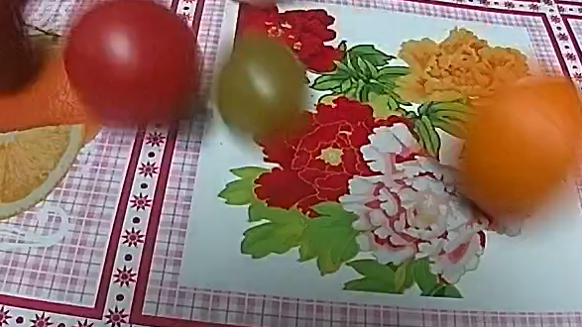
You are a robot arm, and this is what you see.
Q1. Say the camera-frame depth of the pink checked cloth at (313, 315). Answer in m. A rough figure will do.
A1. 0.12 m.

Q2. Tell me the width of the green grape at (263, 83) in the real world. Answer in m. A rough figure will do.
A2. 0.02 m.

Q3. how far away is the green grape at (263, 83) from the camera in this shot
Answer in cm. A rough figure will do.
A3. 13 cm.

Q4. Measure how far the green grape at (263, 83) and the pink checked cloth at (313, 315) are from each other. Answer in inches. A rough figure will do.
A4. 2 in.

